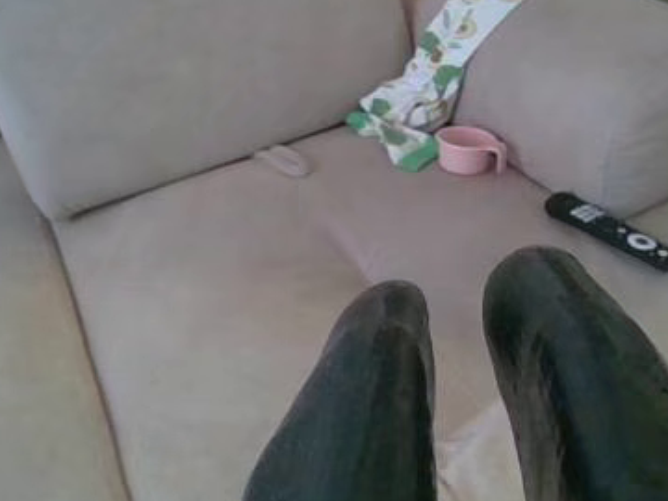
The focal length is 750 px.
**Question:** Please compare the spot at (x=401, y=145) and the spot at (x=539, y=244) and say which is nearer to the camera.
**Answer:** spot at (x=539, y=244)

**Question:** Is the camera more than 70 cm away from the spot at (x=409, y=130)?
**Answer:** Yes.

**Question:** Estimate the distance that separates the spot at (x=127, y=127) and the spot at (x=190, y=65). [centimetres] Just the number.
**Answer:** 11.7

